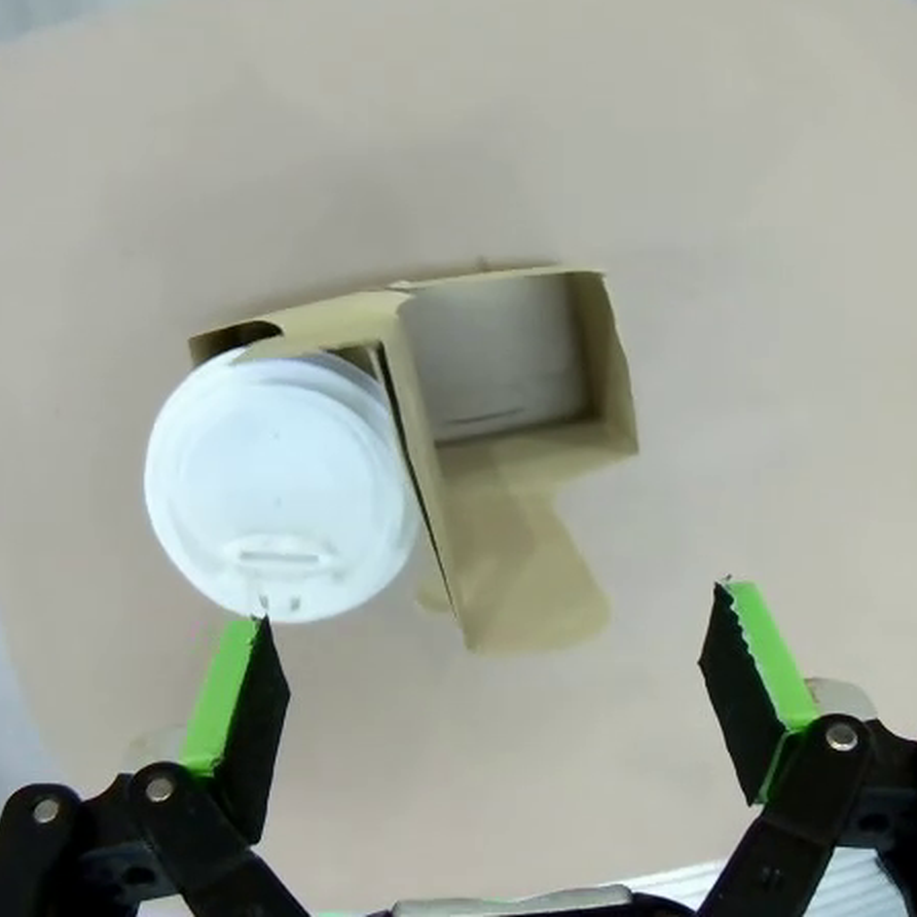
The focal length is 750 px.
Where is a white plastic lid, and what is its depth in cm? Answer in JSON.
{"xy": [278, 500], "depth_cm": 22.2}
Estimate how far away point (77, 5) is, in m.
1.169
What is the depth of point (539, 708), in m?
0.435
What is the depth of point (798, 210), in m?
0.389
